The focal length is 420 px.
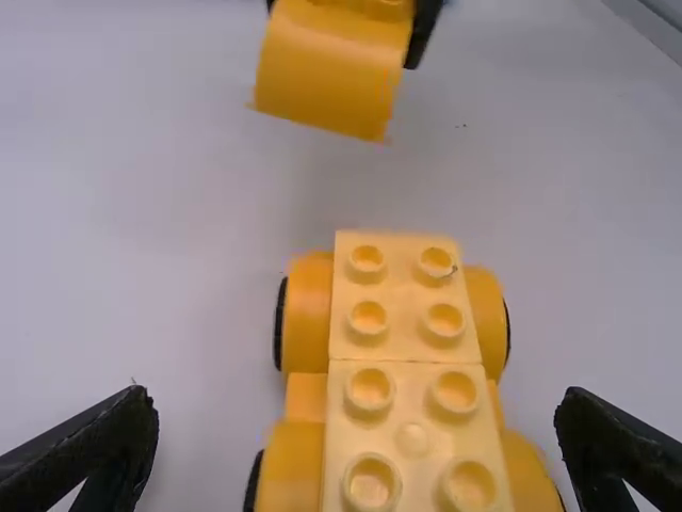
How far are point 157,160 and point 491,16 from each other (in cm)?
30.8

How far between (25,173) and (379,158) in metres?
0.157

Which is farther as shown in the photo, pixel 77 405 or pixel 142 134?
pixel 142 134

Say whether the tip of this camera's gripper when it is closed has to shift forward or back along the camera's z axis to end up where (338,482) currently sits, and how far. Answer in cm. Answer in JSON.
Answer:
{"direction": "back", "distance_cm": 2.6}

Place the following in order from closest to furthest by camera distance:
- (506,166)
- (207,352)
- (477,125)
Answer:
(207,352) → (506,166) → (477,125)

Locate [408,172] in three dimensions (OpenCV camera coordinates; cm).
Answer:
(2.7, -4.1, 19.4)

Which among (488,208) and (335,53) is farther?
(488,208)

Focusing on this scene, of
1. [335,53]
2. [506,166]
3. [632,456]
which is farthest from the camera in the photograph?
[506,166]

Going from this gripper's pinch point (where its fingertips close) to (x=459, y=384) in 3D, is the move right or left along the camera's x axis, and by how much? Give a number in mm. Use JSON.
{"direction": "right", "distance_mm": 21}

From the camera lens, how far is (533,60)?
11.50 inches

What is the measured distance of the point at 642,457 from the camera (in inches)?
2.66

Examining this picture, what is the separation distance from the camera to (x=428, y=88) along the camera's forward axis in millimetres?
253

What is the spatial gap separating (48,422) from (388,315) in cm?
9.6

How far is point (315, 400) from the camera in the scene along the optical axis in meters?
0.094

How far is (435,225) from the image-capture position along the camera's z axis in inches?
6.70

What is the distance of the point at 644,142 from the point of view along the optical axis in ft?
0.740

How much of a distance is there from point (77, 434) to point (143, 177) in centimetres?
13.6

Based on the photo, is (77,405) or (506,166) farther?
(506,166)

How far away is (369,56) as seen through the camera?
0.314 feet

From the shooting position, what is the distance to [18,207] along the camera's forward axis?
6.46 inches

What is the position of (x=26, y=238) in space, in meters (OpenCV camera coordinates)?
(-0.121, -0.008, 0.153)

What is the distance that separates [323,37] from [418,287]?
0.202 feet

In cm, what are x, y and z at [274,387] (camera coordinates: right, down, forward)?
(-2.2, 3.7, 12.0)

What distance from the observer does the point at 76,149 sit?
192 millimetres

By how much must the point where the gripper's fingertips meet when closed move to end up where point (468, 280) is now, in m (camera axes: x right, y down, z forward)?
(0.030, -0.029, 0.013)

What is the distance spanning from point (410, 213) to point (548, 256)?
5.7 cm

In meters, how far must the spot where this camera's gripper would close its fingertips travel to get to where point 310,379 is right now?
0.012
